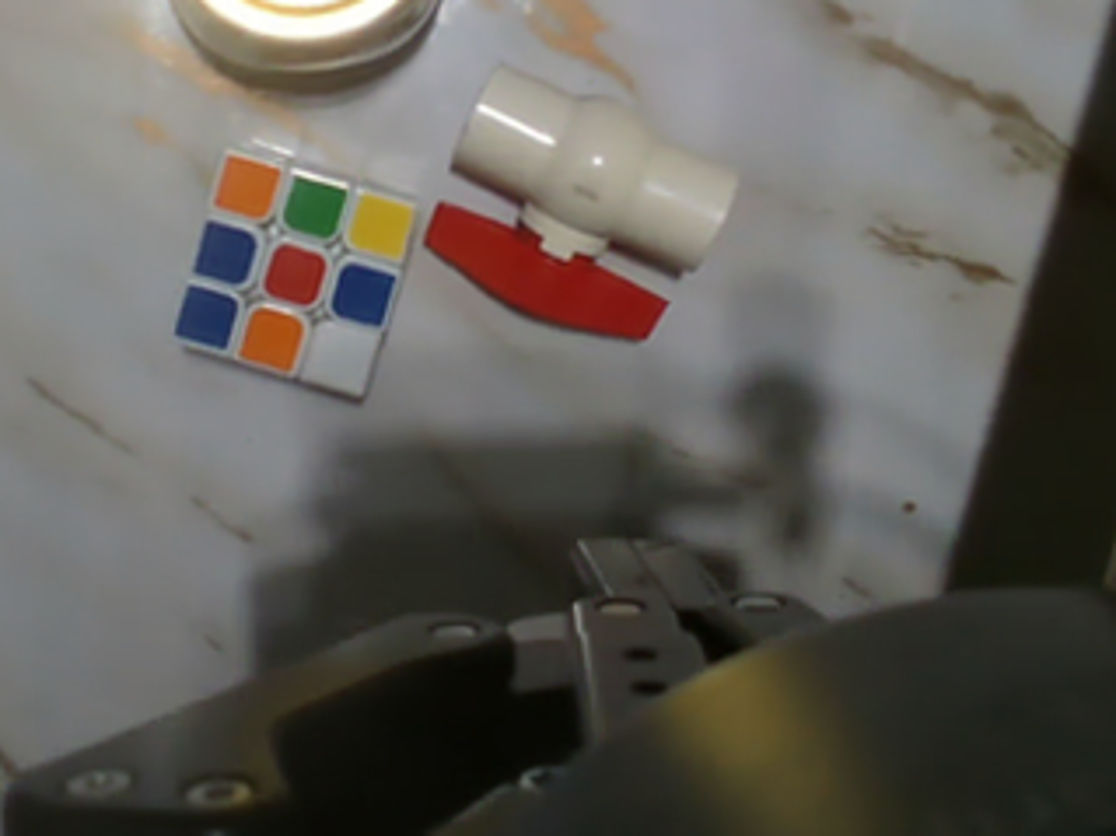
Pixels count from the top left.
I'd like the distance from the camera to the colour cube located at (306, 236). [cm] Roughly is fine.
42 cm
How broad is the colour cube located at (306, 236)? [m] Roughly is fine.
0.05 m
